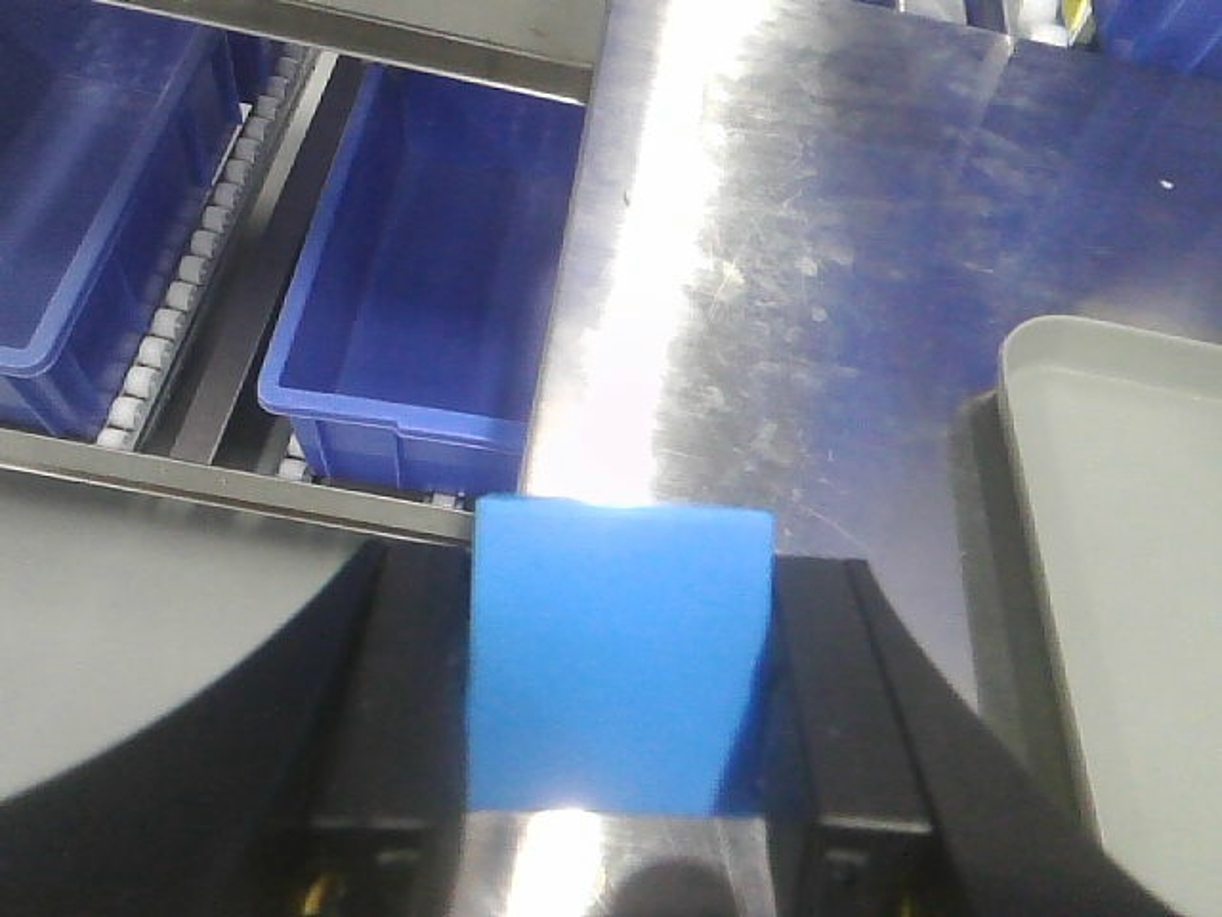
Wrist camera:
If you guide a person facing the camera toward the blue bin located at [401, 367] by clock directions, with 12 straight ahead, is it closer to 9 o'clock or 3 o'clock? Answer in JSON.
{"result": "3 o'clock"}
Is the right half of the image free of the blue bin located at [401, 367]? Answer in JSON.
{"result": "yes"}
